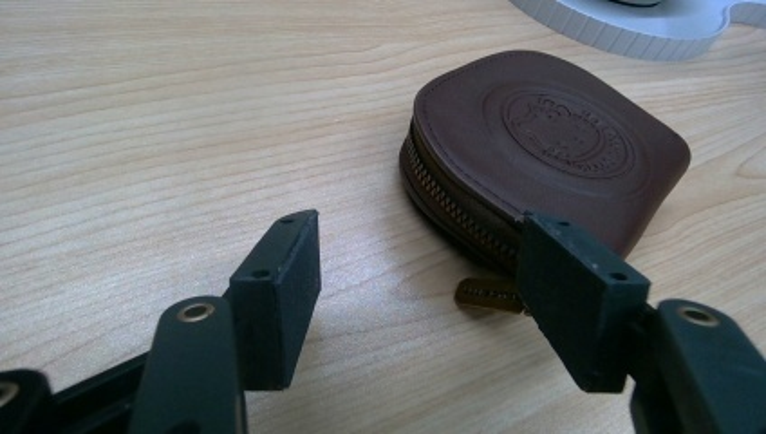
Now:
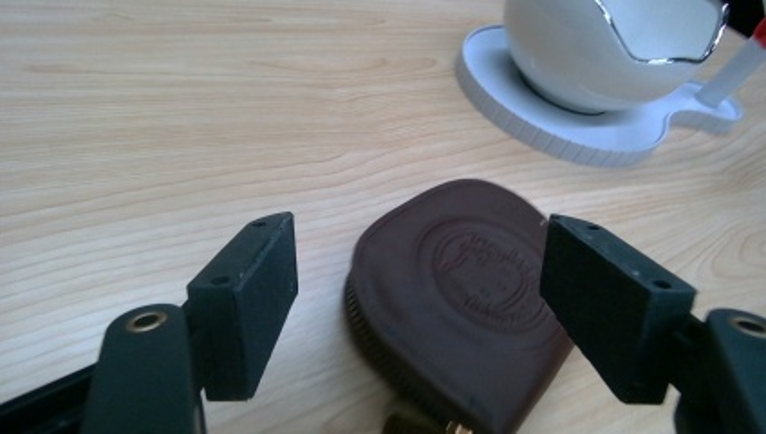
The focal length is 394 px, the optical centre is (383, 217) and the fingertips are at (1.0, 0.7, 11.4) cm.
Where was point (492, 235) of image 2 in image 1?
[559, 98]
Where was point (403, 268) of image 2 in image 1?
[470, 120]
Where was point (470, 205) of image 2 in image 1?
[530, 72]
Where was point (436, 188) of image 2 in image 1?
[491, 57]
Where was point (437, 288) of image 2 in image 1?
[510, 138]
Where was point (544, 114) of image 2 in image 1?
[591, 5]
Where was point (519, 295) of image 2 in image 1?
[598, 149]
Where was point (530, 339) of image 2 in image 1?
[618, 186]
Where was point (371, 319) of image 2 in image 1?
[444, 162]
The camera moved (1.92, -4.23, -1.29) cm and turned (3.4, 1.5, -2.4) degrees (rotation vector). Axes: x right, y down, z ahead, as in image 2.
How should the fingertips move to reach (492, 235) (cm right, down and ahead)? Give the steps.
In image 1: (559, 98)
Lens distortion: small
With the camera's turn undone = (559, 98) rotated by (-3.4, -1.5, 2.4) degrees = (548, 131)
Parallax in y = 131 - 235 = -104 px
Pixels from centre = 131 - 217 = -86 px
Depth = (focal length * move down - pixels from centre * move ahead) / parallax = (394 * (-4.23) - (-86) * (-1.29)) / (-104) = (-1666.62 - 110.94) / (-104) = -1777.56 / (-104) = 17.1 cm
Right of the camera = (x - centre x) * depth / focal length = (492 - 383) * 17.1 / 394 = 4.7 cm
Down from the camera = (y - centre y) * depth / focal length = (235 - 217) * 17.1 / 394 = 0.8 cm
Offset = (right, down, depth) - fingertips = (4.7, 0.8, 17.1) - (1.0, 0.7, 11.4) = (3.7, 0.1, 5.7) cm
If I closed now, would that point be between the fingertips? no
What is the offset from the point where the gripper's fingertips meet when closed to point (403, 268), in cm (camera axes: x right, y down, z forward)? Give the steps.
In image 1: (470, 120)
Lens distortion: small
With the camera's turn undone = (470, 120) rotated by (-3.4, -1.5, 2.4) degrees = (462, 148)
Parallax in y = 148 - 268 = -120 px
Pixels from centre = 148 - 217 = -69 px
Depth = (focal length * move down - pixels from centre * move ahead) / parallax = (394 * (-4.23) - (-69) * (-1.29)) / (-120) = (-1666.62 - 89.01) / (-120) = -1755.63 / (-120) = 14.6 cm
Right of the camera = (x - centre x) * depth / focal length = (403 - 383) * 14.6 / 394 = 0.7 cm
Down from the camera = (y - centre y) * depth / focal length = (268 - 217) * 14.6 / 394 = 1.9 cm
Offset = (right, down, depth) - fingertips = (0.7, 1.9, 14.6) - (1.0, 0.7, 11.4) = (-0.3, 1.2, 3.2) cm
If I closed now, would that point be between the fingertips? no
